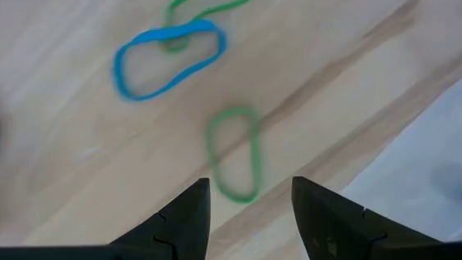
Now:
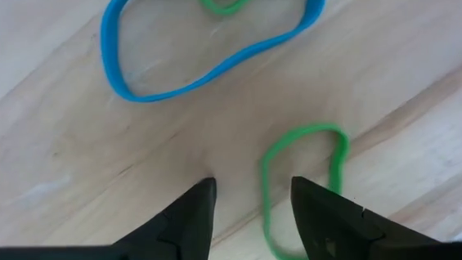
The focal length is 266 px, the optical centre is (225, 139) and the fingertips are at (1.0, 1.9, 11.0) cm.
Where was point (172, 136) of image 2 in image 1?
[156, 118]
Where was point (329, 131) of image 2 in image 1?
[245, 114]
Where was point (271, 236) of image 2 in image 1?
[221, 182]
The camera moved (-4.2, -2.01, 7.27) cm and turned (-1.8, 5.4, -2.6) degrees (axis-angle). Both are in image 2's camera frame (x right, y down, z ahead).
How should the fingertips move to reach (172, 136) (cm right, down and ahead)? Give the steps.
In image 1: (156, 118)
Lens distortion: small
Corrected for the turn = (156, 118) rotated by (1.8, -5.4, 2.6) degrees = (129, 105)
Shift in x = 129 - 172 = -43 px
Pixels from centre = 129 - 225 = -96 px
Depth = (focal length * move right - pixels from centre * move ahead) / shift = (266 * (-4.2) - (-96) * 7.27) / (-43) = (-1117.2 - (-697.92)) / (-43) = -419.28 / (-43) = 9.8 cm
Right of the camera = (x - centre x) * depth / focal length = (172 - 225) * 9.8 / 266 = -2.0 cm
Down from the camera = (y - centre y) * depth / focal length = (136 - 139) * 9.8 / 266 = -0.1 cm
From the fingertips = (right, down, depth) - fingertips = (-2.0, -0.1, 9.8) - (1.0, 1.9, 11.0) = (-3.0, -2.0, -1.2) cm
Would the fingertips close on that exact spot? no
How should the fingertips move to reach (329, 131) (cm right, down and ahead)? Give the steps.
In image 1: (245, 114)
Lens distortion: small
Corrected for the turn = (245, 114) rotated by (1.8, -5.4, 2.6) degrees = (221, 106)
Shift in x = 221 - 329 = -108 px
Pixels from centre = 221 - 225 = -4 px
Depth = (focal length * move right - pixels from centre * move ahead) / shift = (266 * (-4.2) - (-4) * 7.27) / (-108) = (-1117.2 - (-29.08)) / (-108) = -1088.12 / (-108) = 10.1 cm
Right of the camera = (x - centre x) * depth / focal length = (329 - 225) * 10.1 / 266 = 3.9 cm
Down from the camera = (y - centre y) * depth / focal length = (131 - 139) * 10.1 / 266 = -0.3 cm
From the fingertips = (right, down, depth) - fingertips = (3.9, -0.3, 10.1) - (1.0, 1.9, 11.0) = (2.9, -2.2, -0.9) cm
Would the fingertips close on that exact spot? no
